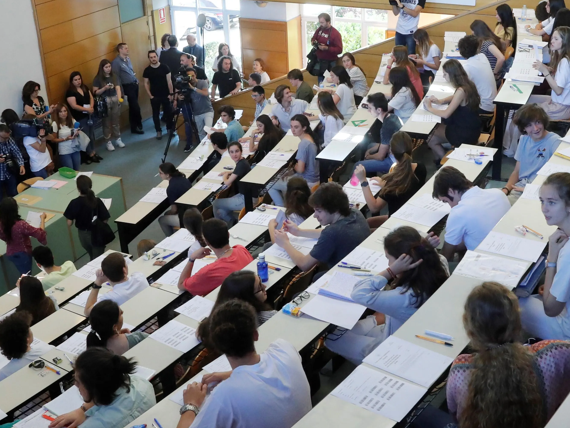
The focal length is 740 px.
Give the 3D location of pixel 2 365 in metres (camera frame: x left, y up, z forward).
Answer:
(1.89, -1.02, 5.28)

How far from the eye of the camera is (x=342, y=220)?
495cm

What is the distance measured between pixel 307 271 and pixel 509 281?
5.22 ft

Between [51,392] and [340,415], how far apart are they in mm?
2332

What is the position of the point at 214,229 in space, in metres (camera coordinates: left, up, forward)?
(0.48, -0.11, 5.28)

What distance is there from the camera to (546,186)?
342 cm

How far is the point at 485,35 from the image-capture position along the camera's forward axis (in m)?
8.04

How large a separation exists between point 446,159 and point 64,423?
3.74 m

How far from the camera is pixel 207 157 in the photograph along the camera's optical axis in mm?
9338

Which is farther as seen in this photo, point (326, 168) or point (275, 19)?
point (275, 19)

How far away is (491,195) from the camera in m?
4.63

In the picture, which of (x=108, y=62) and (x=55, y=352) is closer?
(x=55, y=352)

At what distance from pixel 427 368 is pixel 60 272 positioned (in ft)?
15.6

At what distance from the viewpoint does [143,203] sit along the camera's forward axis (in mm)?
8667

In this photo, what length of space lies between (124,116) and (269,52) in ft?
12.0

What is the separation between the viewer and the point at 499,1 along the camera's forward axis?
10.7m

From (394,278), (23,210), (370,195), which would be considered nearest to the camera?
(394,278)

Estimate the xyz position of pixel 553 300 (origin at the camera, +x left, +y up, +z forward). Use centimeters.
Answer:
(-131, -42, 351)

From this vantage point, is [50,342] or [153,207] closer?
[50,342]

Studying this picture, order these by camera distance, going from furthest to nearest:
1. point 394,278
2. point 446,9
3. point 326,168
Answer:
1. point 446,9
2. point 326,168
3. point 394,278

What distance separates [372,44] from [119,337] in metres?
8.42

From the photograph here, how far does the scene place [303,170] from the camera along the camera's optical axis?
795cm

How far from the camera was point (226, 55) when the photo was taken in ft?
42.7
